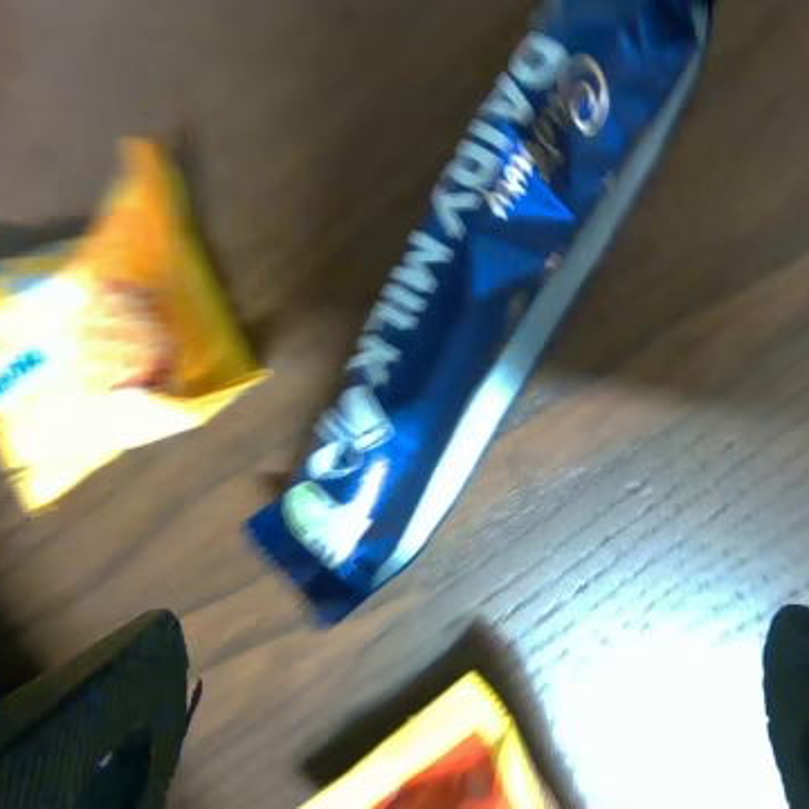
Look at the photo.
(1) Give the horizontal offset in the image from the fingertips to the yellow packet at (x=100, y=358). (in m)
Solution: left: 0.076
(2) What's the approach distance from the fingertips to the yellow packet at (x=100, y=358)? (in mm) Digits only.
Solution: 69
